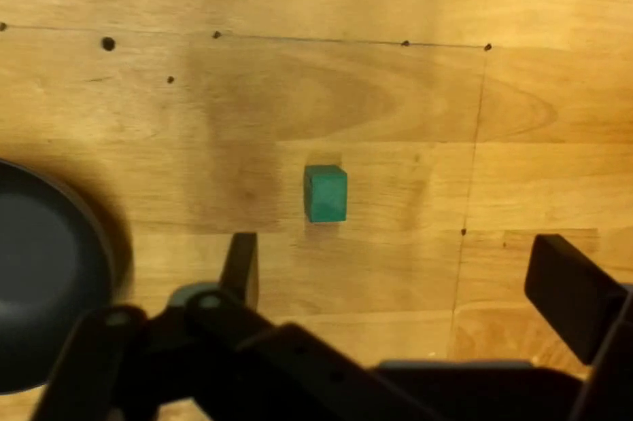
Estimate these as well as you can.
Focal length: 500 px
* **the block near (326, 180) physical width:** 3.4 centimeters.
